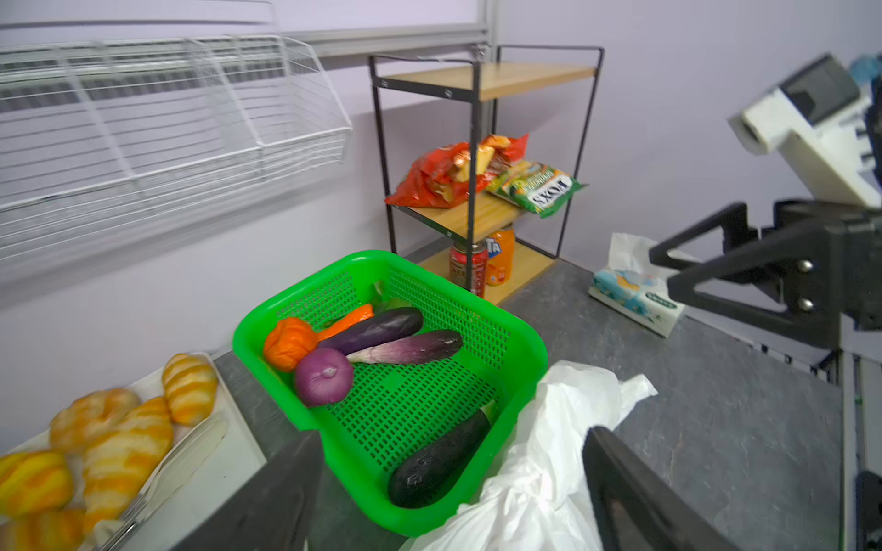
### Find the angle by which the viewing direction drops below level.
37 degrees

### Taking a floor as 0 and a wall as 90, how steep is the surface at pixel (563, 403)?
35 degrees

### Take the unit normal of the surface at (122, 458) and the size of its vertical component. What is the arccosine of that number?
21 degrees

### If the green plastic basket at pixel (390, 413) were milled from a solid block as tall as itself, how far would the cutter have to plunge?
9.3cm

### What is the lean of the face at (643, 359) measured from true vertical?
90 degrees

